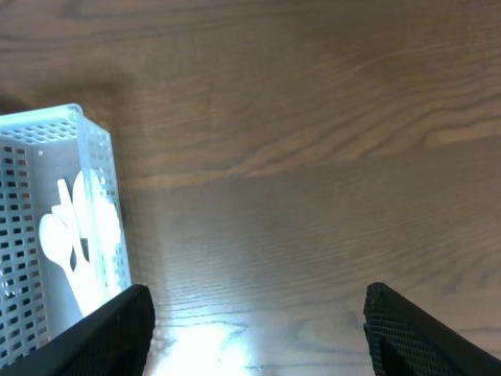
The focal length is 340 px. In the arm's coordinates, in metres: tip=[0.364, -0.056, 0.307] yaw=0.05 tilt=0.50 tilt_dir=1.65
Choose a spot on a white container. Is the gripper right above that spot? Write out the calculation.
White container: pixel (29, 149)
Where the gripper would land: (257, 233)
Offset right in the image: about -0.279 m
Offset up in the image: about 0.099 m
Image right, in the arm's axes = (cos(yaw), sin(yaw)) = (cos(0.05), sin(0.05)) = (0.999, 0.050)
Image up, in the arm's axes = (-sin(yaw), cos(yaw)) = (-0.050, 0.999)
Move = offset right * image right + offset up * image up = -0.279 * (0.999, 0.050) + 0.099 * (-0.050, 0.999) = (-0.284, 0.085) m
Target = tip + move = (0.364, -0.056) + (-0.284, 0.085) = (0.080, 0.029) m
Distance to move = sqrt((-0.284)^2 + 0.085^2) = 0.296 m
Lined up (within 0.02 m)? 0.296 >= 0.02, so no
